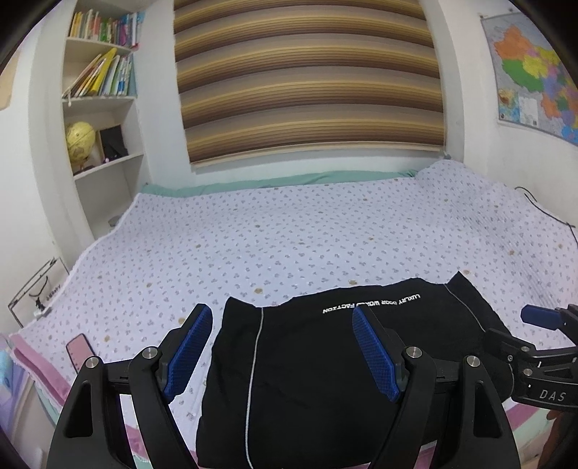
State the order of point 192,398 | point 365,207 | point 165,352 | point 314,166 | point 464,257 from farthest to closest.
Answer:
point 314,166
point 365,207
point 464,257
point 192,398
point 165,352

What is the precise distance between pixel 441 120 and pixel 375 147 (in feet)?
1.509

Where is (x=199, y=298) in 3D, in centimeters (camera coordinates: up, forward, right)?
(-14.9, 54.0, -23.0)

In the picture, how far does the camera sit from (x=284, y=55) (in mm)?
806

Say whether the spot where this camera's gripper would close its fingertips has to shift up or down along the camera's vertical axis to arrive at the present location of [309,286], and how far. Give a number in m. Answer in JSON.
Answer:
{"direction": "down", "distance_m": 0.079}

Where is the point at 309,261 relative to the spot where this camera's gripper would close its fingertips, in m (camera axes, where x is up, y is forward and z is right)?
(-0.022, 0.513, 0.065)

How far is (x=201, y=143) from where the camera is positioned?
1053mm

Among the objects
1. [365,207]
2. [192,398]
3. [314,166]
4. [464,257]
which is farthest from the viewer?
[314,166]

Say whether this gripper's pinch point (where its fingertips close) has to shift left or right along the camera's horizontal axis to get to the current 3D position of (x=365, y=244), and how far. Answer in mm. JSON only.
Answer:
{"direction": "right", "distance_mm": 252}

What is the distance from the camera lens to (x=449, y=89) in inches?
28.99

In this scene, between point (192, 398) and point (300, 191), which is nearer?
point (192, 398)

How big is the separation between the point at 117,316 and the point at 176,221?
0.531 m

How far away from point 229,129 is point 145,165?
61.0cm

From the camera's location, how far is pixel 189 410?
0.840ft

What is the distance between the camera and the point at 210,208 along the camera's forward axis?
976mm

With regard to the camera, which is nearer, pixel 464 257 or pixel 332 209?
pixel 464 257

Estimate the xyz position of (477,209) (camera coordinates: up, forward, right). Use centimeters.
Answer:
(12.3, 60.3, 71.5)

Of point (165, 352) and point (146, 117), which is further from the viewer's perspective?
point (146, 117)

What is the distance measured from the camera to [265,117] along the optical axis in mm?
984

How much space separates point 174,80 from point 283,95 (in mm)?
637

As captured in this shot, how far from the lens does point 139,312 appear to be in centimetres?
48.8

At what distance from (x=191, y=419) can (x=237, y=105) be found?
1.201 m

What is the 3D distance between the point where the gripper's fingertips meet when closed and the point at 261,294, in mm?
434

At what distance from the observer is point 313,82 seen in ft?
2.885

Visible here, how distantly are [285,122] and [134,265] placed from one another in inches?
36.44

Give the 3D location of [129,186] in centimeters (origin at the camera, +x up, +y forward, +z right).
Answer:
(36.7, 118.2, -105.1)

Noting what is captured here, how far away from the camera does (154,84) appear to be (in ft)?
2.908
